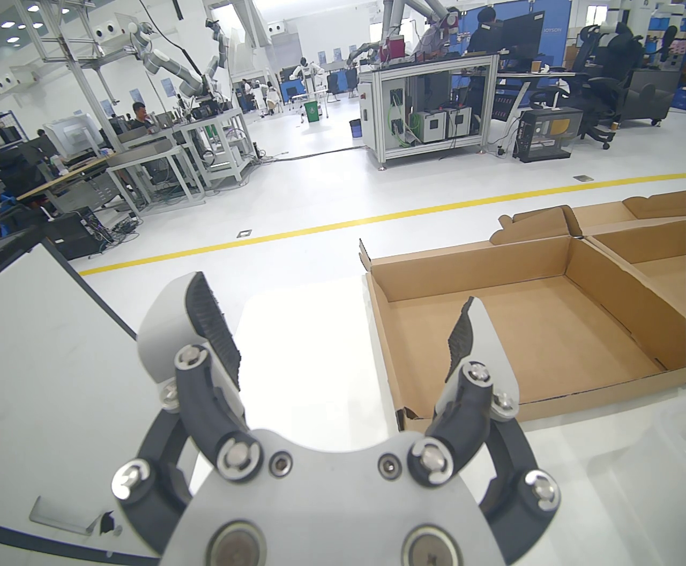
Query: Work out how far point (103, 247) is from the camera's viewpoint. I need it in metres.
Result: 2.555 metres
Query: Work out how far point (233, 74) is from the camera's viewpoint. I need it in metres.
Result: 4.845 metres
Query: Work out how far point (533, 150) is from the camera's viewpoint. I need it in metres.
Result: 2.389 metres
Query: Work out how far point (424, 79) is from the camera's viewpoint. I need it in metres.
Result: 2.762 metres
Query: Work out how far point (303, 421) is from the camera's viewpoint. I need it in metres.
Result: 0.304 metres
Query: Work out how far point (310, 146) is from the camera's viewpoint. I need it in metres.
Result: 4.325 metres
